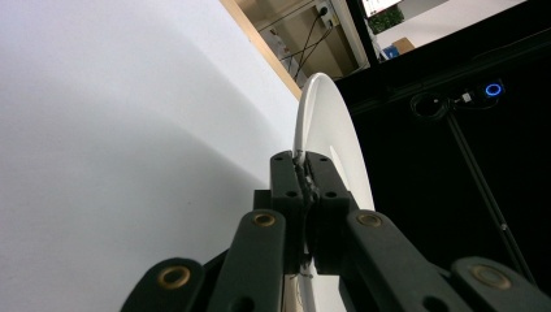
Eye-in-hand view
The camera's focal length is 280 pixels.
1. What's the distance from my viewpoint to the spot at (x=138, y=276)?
14.0 cm
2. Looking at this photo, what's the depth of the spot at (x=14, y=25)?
12.5 cm
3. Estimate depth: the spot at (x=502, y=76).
113.7 cm
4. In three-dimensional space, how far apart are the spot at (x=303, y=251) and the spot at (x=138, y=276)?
9.9 cm
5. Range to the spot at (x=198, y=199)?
19.4 cm
